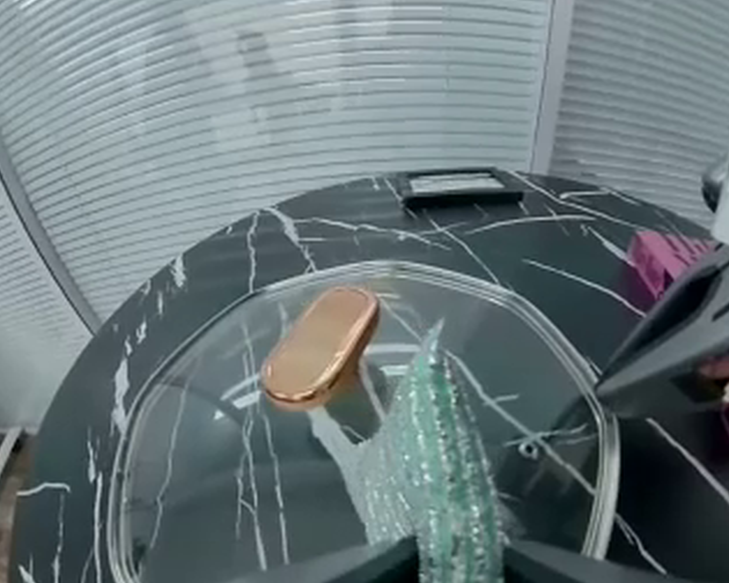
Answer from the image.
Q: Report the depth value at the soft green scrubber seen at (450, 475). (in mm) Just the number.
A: 88
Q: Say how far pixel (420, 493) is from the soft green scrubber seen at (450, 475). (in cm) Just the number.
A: 1.0
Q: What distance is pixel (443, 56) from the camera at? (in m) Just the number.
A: 0.513
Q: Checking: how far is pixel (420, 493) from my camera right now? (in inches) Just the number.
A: 3.4
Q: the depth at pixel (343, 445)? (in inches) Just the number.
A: 7.0
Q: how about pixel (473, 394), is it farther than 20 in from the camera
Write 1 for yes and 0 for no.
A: 0
